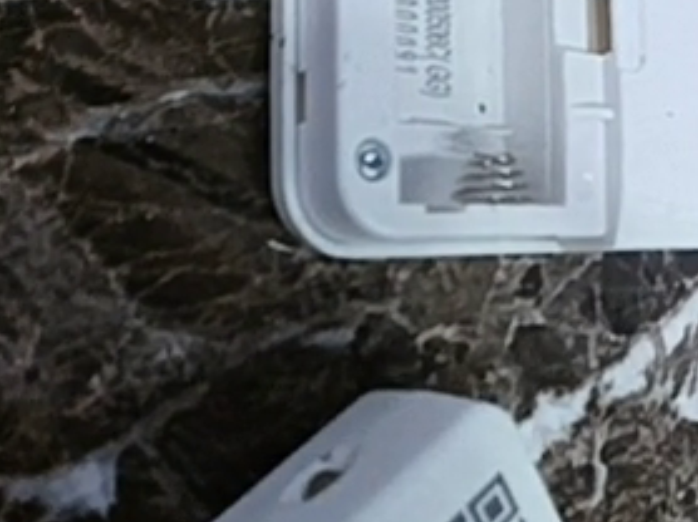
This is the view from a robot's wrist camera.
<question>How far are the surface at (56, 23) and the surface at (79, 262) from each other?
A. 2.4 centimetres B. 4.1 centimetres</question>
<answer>A</answer>
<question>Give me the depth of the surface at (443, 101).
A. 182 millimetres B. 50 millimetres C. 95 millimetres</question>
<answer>C</answer>
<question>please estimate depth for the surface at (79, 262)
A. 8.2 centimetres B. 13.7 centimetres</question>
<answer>A</answer>
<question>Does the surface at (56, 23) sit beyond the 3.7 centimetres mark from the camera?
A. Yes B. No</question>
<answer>A</answer>
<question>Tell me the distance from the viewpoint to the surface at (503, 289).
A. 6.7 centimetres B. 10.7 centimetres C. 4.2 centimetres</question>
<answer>B</answer>
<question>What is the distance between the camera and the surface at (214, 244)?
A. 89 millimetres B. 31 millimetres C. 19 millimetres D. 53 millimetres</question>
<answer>A</answer>
